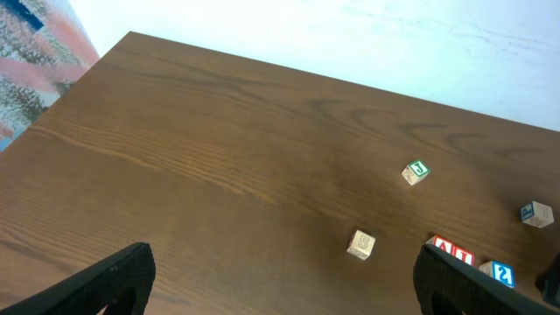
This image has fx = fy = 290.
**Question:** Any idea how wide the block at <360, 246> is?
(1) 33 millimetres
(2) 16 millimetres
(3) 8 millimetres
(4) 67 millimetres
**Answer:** (1) 33 millimetres

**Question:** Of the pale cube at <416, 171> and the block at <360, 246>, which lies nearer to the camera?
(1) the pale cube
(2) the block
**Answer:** (2) the block

